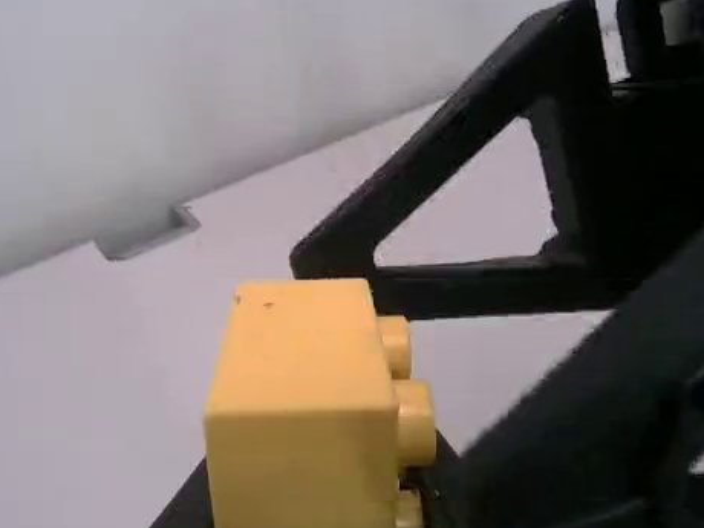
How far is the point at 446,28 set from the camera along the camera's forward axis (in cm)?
54.1

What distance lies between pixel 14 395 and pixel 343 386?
11.81 inches

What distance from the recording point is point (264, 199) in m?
0.437

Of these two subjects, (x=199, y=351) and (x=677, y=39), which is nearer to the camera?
(x=677, y=39)

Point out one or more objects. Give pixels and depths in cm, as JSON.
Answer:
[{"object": "yellow block", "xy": [299, 430], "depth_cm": 6.0}]

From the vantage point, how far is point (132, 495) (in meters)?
0.268

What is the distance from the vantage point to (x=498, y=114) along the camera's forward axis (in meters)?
0.114

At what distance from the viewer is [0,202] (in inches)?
14.34

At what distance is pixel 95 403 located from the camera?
0.989 ft

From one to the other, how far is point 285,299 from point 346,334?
12mm

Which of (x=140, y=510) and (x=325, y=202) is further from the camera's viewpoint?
(x=325, y=202)

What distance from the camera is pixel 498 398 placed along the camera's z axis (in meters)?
0.316

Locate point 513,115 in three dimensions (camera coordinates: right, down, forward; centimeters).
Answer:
(3.1, -2.9, 11.5)

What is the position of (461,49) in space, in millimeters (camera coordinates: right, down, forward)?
(105, -207, 571)

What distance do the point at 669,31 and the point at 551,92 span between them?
34 mm

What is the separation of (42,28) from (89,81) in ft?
0.139

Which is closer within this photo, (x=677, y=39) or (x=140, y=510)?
(x=677, y=39)

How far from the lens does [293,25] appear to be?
0.433 m
